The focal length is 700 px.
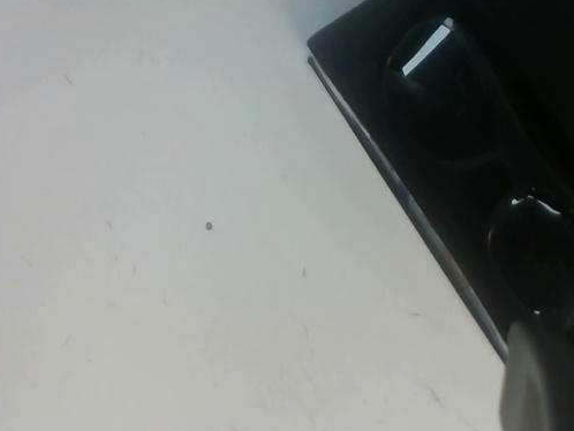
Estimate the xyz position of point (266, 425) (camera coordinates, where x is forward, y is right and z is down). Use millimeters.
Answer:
(300, -9, 91)

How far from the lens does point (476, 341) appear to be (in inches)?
11.16

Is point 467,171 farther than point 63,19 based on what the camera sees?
No

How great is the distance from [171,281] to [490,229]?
0.141 m

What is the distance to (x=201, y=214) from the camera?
1.037 ft

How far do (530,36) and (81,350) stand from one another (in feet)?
0.760

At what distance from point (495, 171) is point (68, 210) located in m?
0.193

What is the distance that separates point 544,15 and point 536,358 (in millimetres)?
193

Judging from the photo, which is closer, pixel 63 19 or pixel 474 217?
pixel 474 217

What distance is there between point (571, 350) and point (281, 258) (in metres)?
0.207

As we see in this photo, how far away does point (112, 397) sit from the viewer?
31.6 cm

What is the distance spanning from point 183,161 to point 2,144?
91 mm

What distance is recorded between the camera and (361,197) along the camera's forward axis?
30.0 centimetres

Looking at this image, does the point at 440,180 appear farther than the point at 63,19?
No

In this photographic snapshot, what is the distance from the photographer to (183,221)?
0.317 m

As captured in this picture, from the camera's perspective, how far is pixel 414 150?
26.9 cm

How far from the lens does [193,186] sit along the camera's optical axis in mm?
319

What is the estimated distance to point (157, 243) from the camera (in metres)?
0.319

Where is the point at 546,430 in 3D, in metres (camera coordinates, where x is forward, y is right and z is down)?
(0.086, 0.032, 0.027)

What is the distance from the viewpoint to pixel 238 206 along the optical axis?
313 mm

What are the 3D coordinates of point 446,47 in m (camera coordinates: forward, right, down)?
(0.269, 0.061, -0.063)
